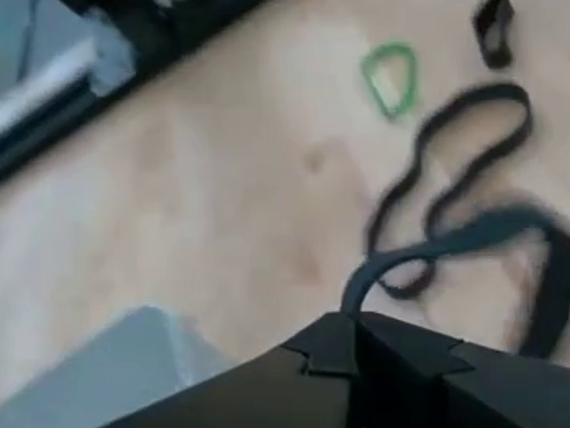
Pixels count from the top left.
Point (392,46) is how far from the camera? 0.391 meters
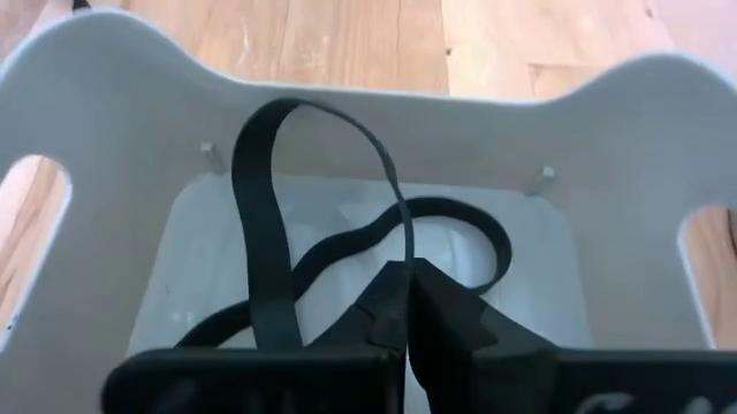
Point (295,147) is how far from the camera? 0.155 meters
